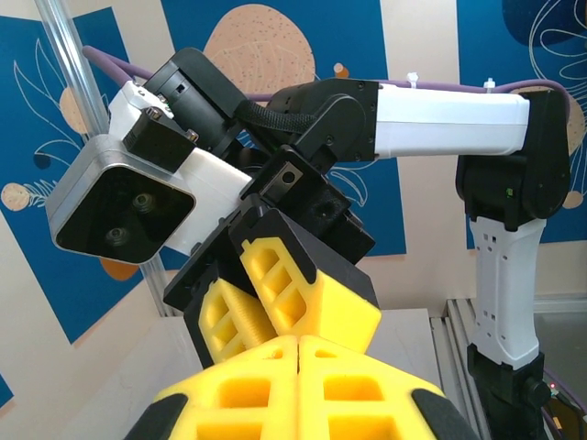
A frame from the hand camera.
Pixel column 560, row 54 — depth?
around 59.6 cm
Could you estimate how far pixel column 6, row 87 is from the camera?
around 64.4 cm
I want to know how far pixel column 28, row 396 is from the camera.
around 63.5 cm
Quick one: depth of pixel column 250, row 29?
around 68.6 cm
